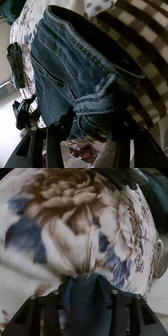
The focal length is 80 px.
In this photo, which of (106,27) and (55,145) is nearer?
(55,145)

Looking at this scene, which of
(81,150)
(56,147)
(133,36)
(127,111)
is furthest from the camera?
(81,150)

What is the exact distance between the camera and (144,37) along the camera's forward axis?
6.9 centimetres

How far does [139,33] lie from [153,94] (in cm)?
9.5

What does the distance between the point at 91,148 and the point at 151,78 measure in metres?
2.148

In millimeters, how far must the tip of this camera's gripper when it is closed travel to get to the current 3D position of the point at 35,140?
96

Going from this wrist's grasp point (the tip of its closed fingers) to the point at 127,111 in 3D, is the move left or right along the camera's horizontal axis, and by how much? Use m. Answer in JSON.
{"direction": "right", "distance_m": 0.073}

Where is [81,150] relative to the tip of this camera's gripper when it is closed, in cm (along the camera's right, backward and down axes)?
(-9.9, -129.4, 156.7)

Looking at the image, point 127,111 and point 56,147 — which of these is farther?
point 127,111

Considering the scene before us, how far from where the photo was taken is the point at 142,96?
10.2cm

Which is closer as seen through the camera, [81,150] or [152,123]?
[152,123]

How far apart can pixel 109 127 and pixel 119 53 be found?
3.64 inches

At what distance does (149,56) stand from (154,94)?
0.193ft

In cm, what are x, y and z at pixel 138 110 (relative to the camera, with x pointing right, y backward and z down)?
(9.7, -11.2, 4.8)

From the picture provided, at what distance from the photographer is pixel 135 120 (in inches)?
4.74

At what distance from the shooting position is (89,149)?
4.802 feet

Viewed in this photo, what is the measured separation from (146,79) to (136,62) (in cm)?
3.1

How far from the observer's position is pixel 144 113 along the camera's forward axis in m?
0.105

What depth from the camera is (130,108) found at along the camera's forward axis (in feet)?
0.396

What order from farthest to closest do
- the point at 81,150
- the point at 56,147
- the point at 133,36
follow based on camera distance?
1. the point at 81,150
2. the point at 133,36
3. the point at 56,147

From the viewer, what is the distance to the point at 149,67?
0.265 ft

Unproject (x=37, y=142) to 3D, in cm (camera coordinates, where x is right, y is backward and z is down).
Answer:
(-4.4, -4.8, 5.2)

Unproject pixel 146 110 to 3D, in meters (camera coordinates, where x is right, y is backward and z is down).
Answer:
(0.110, -0.101, 0.045)

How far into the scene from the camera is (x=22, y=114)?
8.54 inches

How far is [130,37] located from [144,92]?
8.6cm

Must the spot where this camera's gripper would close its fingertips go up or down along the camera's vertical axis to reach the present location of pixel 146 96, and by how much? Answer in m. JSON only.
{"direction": "up", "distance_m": 0.022}

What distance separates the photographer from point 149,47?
7.1 cm
